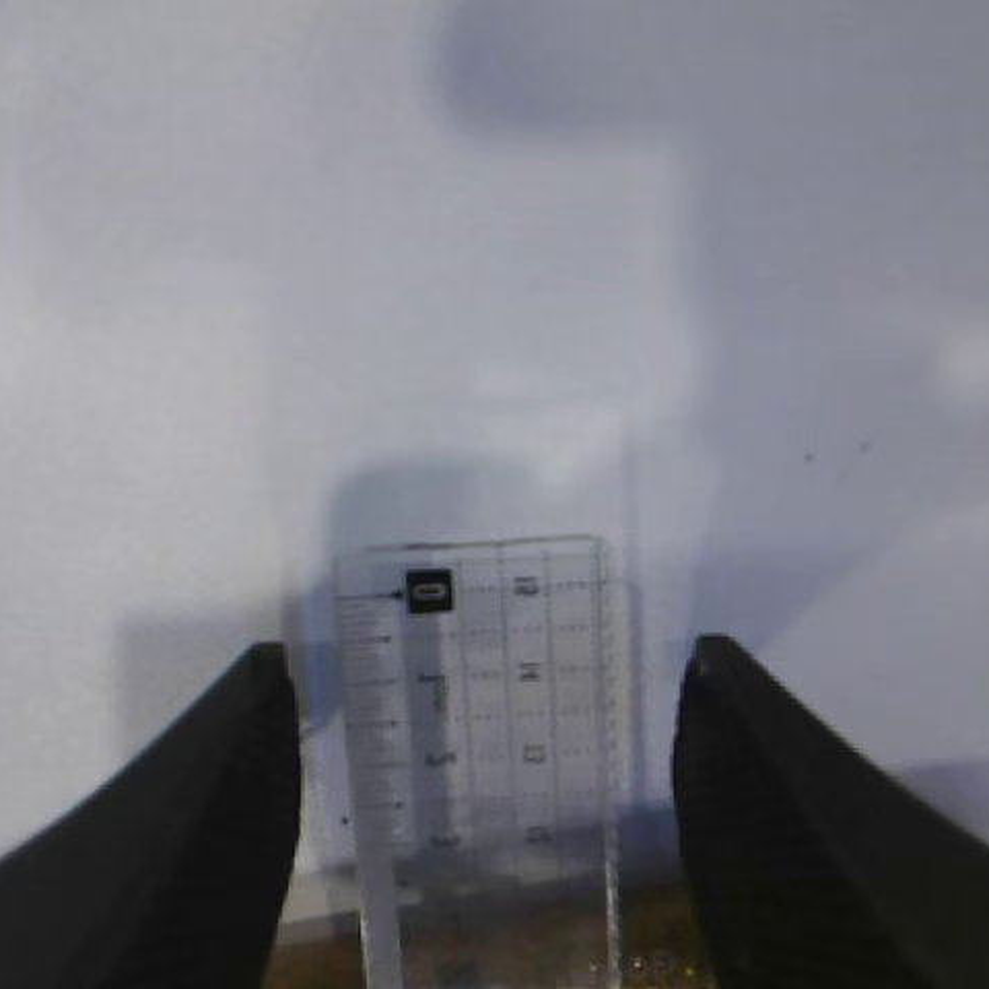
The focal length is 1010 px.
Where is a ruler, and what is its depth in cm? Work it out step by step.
Pixel: (474, 643)
Edges: (351, 775), (617, 760)
Apparent size = √((617 - 351)² + (775 - 760)²) = 266 px
Physical size ≈ 3.4 cm
Distance = focal length · physical size / apparent size = 1010 · 3.4 / 266 = 12.9 cm
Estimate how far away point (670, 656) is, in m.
0.131
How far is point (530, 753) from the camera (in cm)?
12.4
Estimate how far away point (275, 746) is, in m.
0.103
